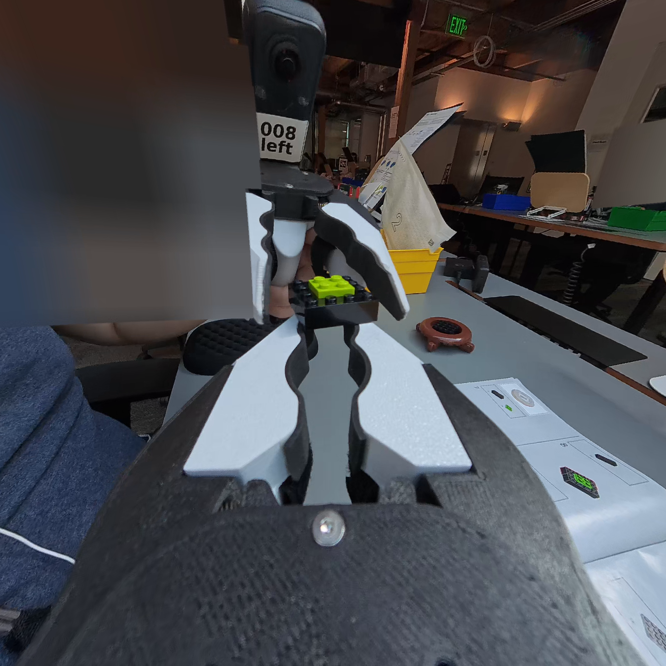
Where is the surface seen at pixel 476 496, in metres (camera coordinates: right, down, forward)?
(0.030, 0.034, 0.058)

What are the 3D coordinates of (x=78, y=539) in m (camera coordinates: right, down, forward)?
(-0.164, 0.133, 0.180)

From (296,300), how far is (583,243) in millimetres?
2039

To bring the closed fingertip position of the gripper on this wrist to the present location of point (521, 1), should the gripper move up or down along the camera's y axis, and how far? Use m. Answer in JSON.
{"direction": "up", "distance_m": 4.839}

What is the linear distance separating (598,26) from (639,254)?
17.519 feet

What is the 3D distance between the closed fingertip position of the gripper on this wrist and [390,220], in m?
0.594

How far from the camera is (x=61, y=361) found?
22.8cm

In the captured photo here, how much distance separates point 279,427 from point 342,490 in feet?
0.653

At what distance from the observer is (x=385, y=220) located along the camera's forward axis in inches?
27.19

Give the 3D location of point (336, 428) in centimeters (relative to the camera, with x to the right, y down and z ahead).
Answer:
(0.4, 10.0, 29.4)

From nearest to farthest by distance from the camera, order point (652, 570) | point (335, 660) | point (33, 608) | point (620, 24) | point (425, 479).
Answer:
point (335, 660)
point (425, 479)
point (33, 608)
point (652, 570)
point (620, 24)

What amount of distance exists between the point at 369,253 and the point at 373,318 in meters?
0.043

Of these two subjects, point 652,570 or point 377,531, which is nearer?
point 377,531

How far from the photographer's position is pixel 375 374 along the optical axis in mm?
90

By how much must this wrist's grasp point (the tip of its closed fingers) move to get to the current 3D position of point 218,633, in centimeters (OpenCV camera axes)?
(-1.4, 5.5, -11.4)

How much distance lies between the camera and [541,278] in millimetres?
2719

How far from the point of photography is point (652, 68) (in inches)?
127.18

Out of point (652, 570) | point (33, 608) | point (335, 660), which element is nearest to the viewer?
point (335, 660)

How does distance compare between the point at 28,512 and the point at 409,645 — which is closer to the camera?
the point at 409,645

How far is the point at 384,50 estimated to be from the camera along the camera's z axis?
4247mm

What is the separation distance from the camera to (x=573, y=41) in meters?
4.309

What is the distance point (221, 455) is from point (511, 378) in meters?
0.412

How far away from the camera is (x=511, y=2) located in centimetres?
410.6

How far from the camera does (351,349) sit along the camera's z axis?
0.106 m

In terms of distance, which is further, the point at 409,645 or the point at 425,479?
the point at 425,479

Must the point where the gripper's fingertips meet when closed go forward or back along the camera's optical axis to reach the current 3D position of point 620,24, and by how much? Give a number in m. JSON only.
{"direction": "forward", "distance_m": 3.270}

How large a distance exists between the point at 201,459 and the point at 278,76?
20.4 cm
